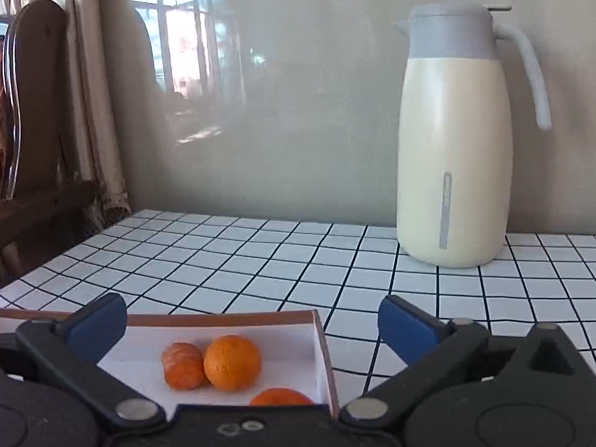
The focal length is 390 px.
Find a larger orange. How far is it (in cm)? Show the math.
Position in the image: (232, 359)
Edges: (203, 363), (261, 363)
Apparent size = 261 - 203 = 58 px
Real size: about 3.8 cm
Depth = focal length * real size / apparent size = 390 * 3.8 / 58 = 25.6 cm
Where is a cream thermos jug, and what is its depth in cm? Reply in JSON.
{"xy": [456, 134], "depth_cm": 34.1}
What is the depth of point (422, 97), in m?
0.356
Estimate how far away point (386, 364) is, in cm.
26.5
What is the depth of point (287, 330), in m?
0.263
